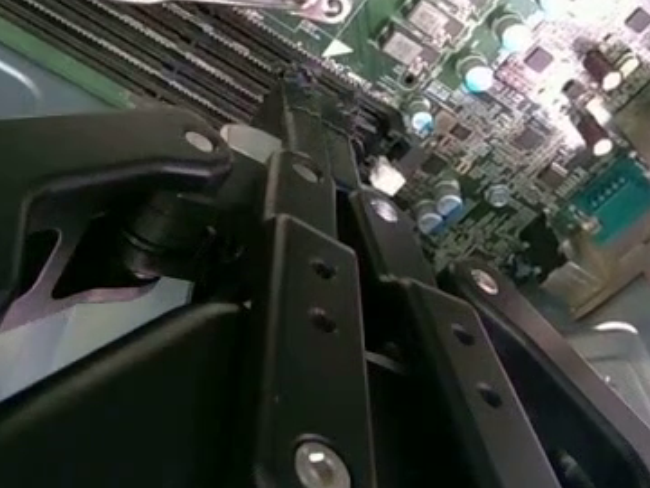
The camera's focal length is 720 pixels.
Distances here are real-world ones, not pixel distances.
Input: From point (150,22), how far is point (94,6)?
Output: 1.6 cm
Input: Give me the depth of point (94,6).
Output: 18.8 cm
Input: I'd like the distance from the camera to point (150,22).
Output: 19.2 cm
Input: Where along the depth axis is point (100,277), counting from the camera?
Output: 10.4 cm
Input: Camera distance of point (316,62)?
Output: 20.4 cm
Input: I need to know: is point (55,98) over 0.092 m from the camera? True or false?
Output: True
